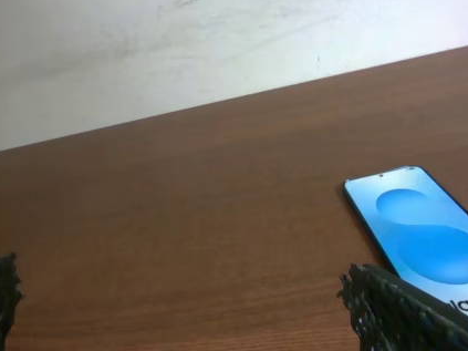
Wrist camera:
**Question:** From the wrist camera view, how far is the phone from the fingertips?
A) 0.255 m
B) 0.116 m
**Answer:** A) 0.255 m

